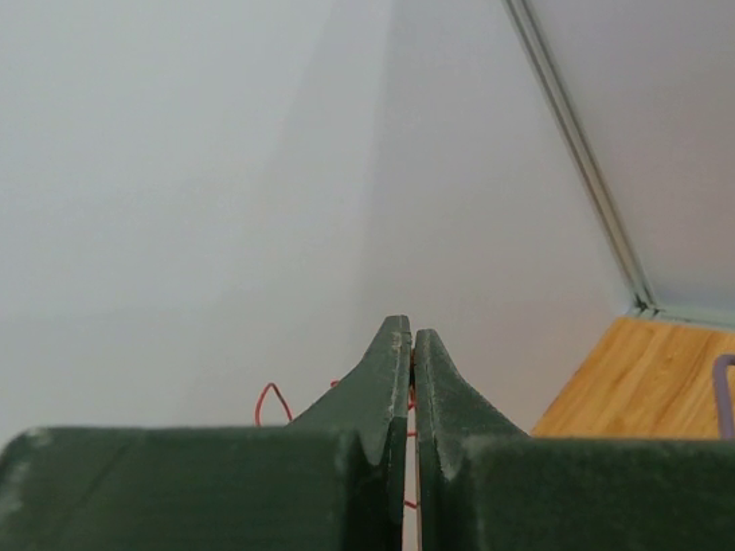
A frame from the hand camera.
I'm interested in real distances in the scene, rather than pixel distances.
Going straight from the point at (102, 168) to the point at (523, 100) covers 64.3 centimeters.
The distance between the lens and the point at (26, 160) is 59.0 centimeters.
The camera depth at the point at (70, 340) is 62.7 centimeters.
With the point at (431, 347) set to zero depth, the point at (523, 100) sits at 81.4 centimeters.
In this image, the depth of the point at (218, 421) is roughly 71.7 centimeters.
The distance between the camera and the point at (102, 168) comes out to 62.7 centimeters.
